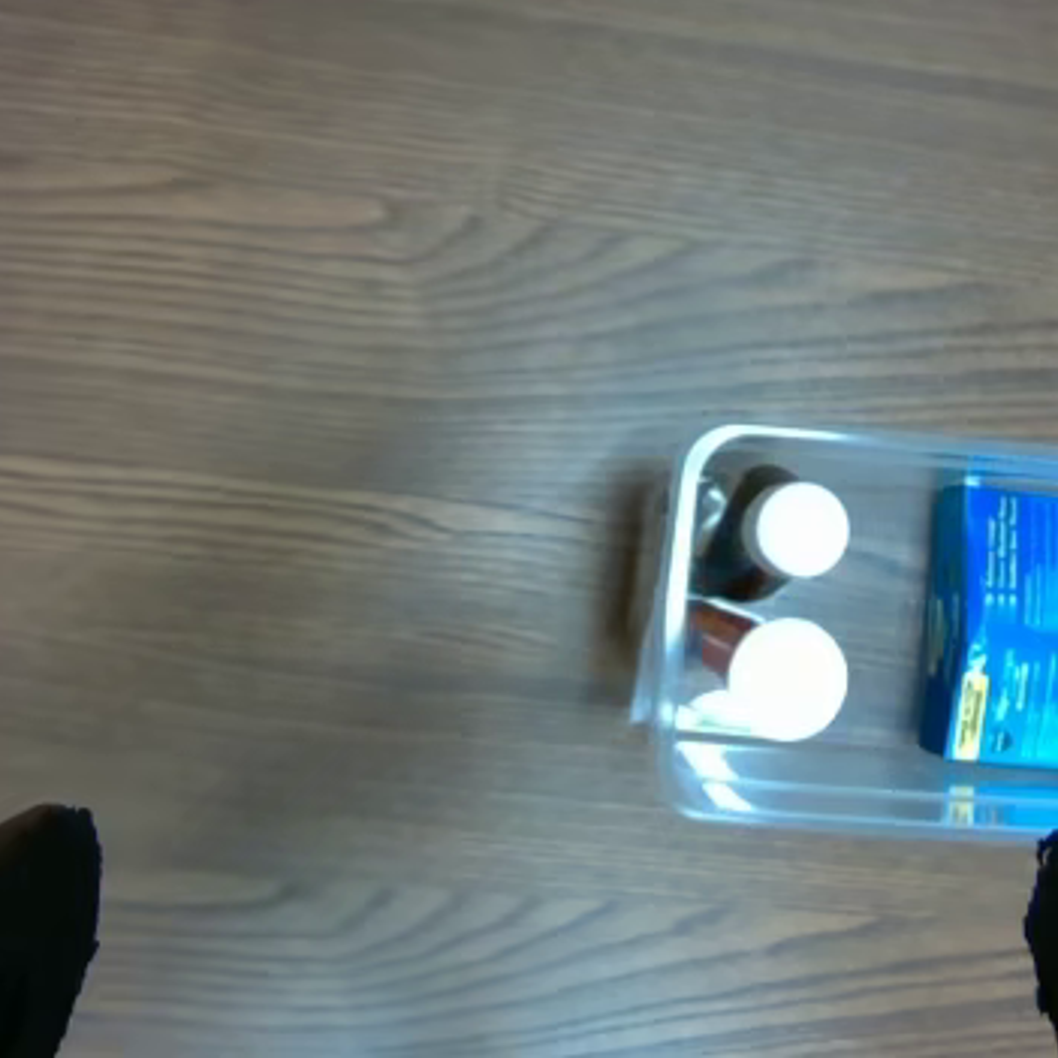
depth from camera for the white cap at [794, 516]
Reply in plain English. In this image, the depth of the white cap at [794, 516] is roughly 302 millimetres.
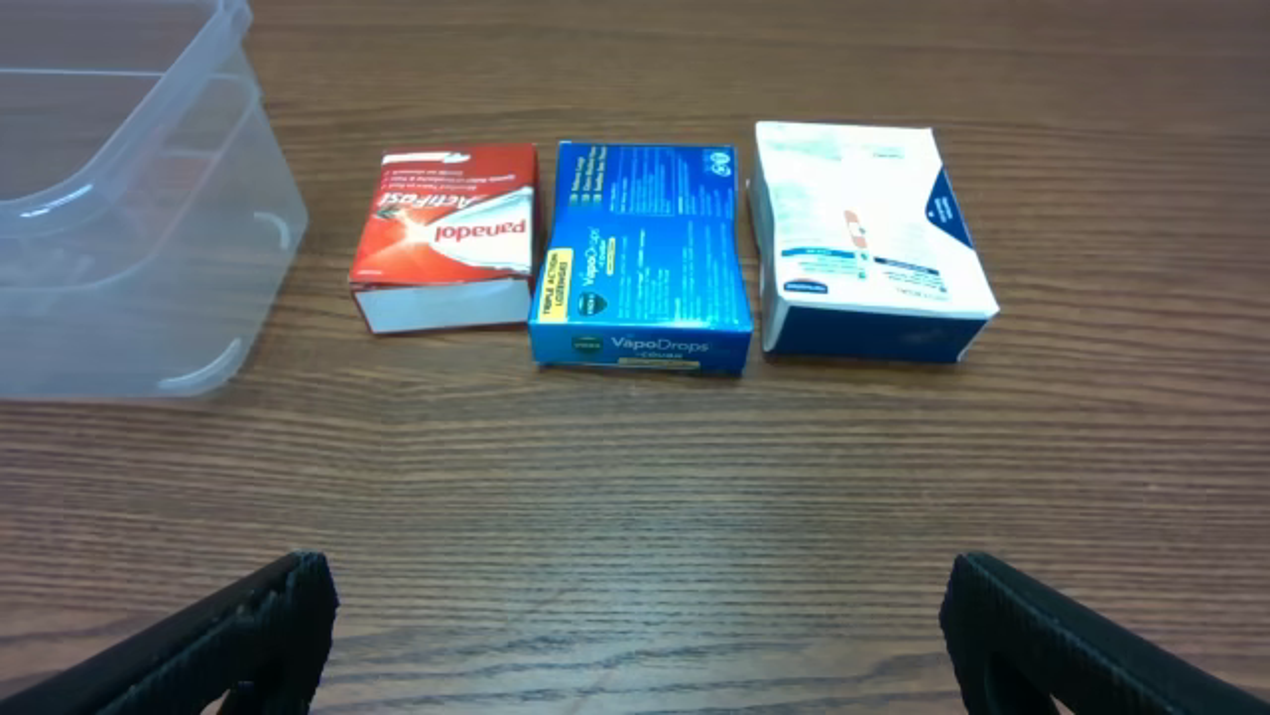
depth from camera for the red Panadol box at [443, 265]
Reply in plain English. In this image, the depth of the red Panadol box at [443, 265] is roughly 251 millimetres.
